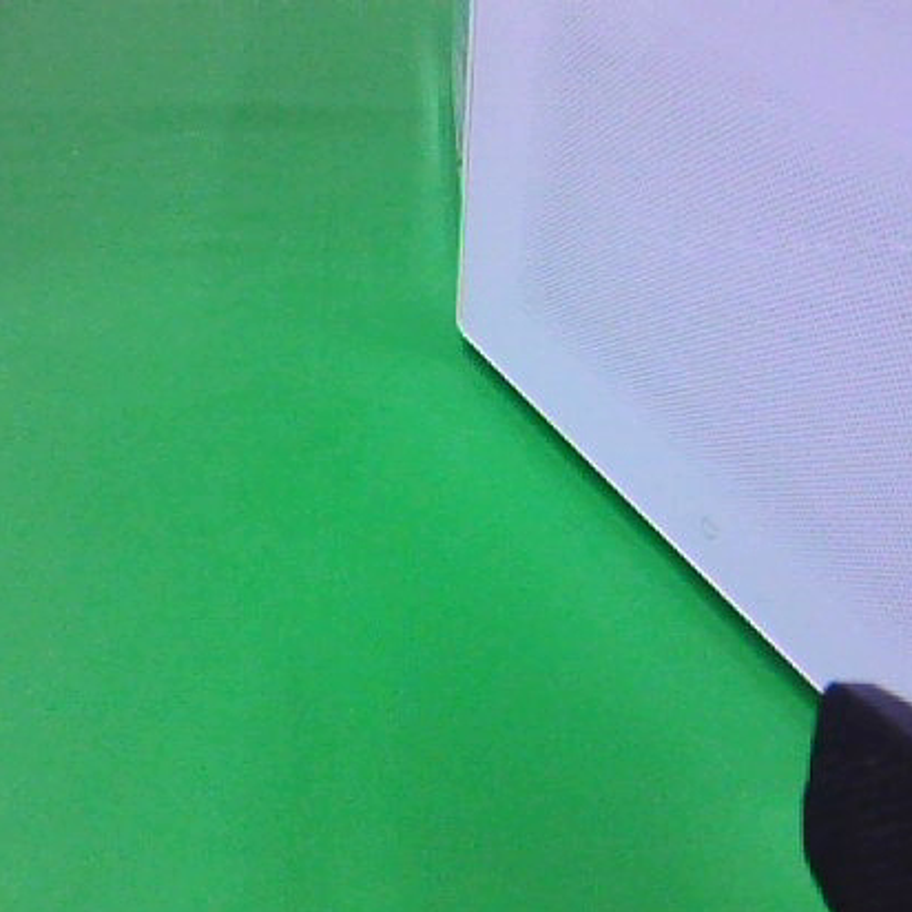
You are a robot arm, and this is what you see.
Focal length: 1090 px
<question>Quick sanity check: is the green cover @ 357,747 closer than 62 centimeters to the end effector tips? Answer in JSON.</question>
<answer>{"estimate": true}</answer>
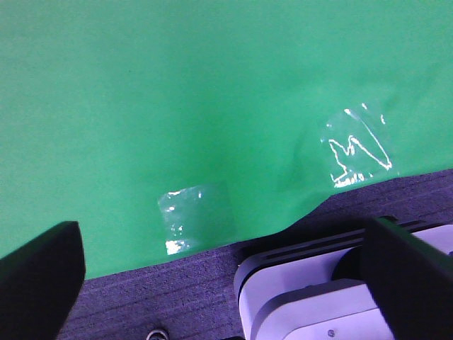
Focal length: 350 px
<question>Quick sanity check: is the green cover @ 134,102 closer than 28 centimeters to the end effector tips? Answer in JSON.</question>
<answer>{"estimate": true}</answer>
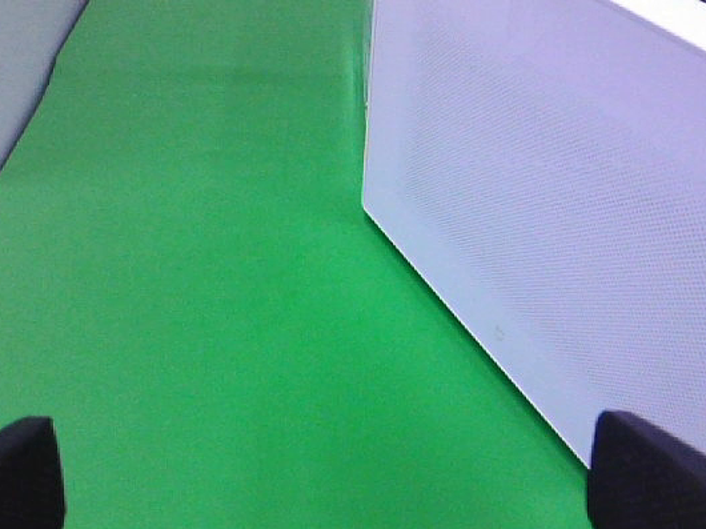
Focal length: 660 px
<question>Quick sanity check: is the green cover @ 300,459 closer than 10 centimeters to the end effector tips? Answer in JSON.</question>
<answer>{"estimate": false}</answer>
